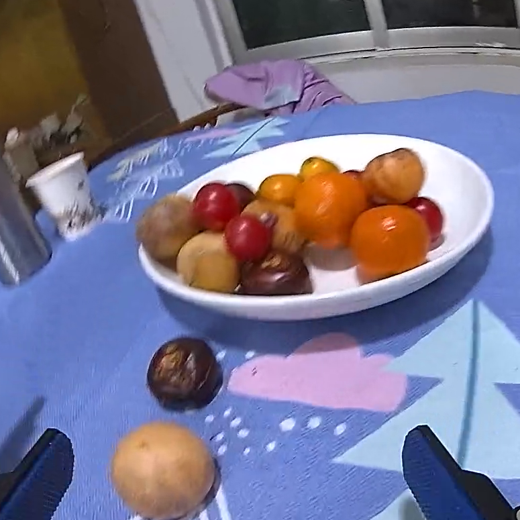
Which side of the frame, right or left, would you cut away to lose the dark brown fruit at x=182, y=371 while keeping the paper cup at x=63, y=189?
Right
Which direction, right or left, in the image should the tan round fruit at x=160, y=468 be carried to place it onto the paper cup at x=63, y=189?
Left
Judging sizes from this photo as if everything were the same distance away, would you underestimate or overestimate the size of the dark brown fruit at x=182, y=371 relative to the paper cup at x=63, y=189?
Overestimate
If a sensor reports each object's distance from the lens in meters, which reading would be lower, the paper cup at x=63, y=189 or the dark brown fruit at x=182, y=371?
The dark brown fruit
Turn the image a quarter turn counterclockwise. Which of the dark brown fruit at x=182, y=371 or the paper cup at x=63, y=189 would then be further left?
The paper cup
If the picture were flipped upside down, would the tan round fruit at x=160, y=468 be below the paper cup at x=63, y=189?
No
